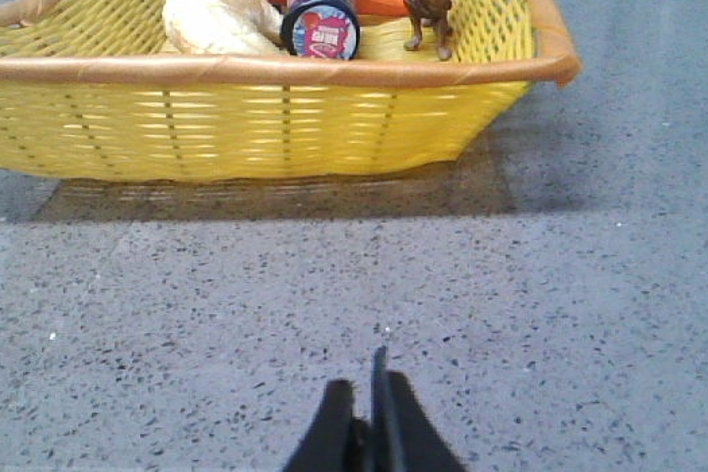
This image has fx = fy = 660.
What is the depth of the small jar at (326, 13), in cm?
40.8
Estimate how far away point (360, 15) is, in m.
0.505
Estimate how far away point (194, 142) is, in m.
0.273
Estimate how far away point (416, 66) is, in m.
0.240
